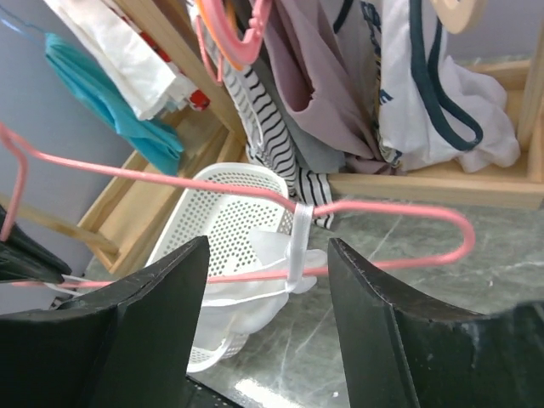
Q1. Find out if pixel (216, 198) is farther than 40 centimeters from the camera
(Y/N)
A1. Y

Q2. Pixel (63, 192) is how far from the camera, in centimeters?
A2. 81.5 centimeters

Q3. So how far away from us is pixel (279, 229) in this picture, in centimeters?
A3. 53.5 centimeters

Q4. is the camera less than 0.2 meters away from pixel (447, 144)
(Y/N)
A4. N

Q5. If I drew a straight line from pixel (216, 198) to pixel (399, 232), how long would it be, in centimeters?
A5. 38.3 centimeters

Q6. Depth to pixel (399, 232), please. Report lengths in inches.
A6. 21.1 inches

